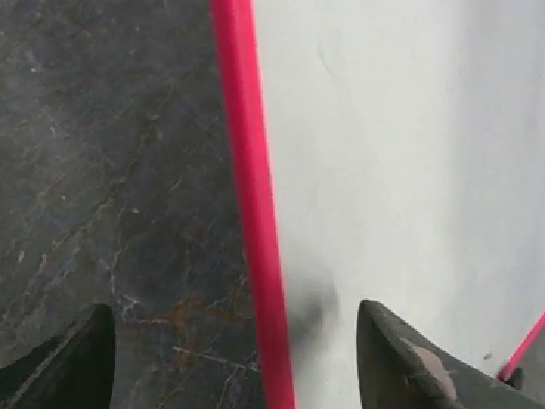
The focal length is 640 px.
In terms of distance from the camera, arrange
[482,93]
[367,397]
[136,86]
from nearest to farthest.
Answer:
[367,397], [482,93], [136,86]

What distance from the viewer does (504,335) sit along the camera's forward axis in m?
0.259

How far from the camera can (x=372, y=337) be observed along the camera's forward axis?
12.7cm

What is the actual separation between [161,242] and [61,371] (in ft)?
0.526

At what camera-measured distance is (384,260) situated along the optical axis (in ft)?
0.540

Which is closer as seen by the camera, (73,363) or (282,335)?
(73,363)

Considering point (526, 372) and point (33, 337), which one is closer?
point (33, 337)

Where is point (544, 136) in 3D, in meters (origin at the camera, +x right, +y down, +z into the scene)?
(0.097, -0.024, 0.235)

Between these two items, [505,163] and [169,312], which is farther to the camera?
[169,312]

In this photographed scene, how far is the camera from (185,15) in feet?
1.034

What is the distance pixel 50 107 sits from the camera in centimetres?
25.5

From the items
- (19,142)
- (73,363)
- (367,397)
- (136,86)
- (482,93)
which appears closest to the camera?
(73,363)

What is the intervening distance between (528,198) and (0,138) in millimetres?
198

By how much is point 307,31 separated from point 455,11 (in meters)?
0.058

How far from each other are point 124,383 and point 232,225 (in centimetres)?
8.5

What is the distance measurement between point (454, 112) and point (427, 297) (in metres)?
0.055

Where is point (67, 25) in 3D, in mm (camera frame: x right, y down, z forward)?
(-89, -77, 275)

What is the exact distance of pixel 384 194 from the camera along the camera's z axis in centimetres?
15.7

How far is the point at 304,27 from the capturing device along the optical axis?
0.120 meters

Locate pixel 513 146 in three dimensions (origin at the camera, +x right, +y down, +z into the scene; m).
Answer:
(0.079, -0.019, 0.214)

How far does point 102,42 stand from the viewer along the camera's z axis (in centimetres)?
28.2

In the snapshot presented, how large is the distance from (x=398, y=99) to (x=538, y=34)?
0.268 ft

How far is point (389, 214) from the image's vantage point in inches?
6.35
